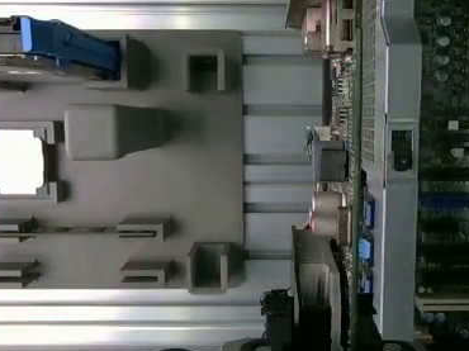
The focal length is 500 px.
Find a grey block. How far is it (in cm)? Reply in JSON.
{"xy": [104, 132], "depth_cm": 25.8}
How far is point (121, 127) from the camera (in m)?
0.27
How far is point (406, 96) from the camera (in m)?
0.24
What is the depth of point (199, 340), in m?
0.42
